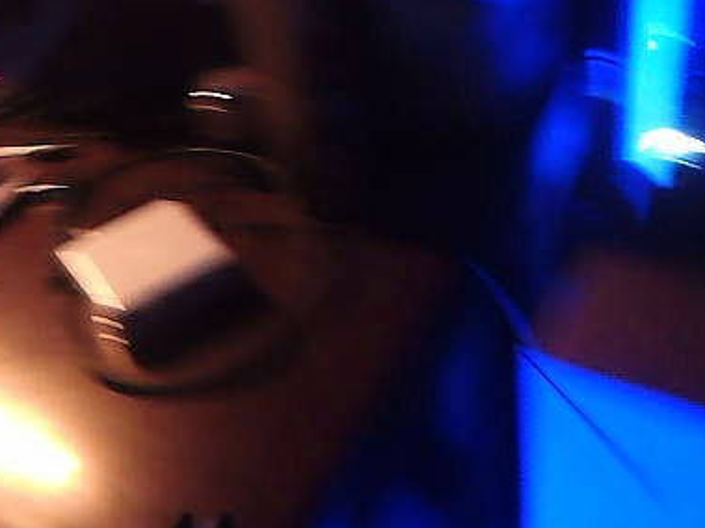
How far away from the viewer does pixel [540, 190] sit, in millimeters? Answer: Looks like 569 mm.
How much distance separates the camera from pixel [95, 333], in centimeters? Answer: Its depth is about 49.0 cm.
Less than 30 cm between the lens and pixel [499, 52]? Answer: no
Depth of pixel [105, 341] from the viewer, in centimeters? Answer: It's roughly 48.4 cm from the lens.
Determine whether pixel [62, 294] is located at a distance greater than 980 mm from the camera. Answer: no
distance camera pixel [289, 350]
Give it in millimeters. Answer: Roughly 463 mm.
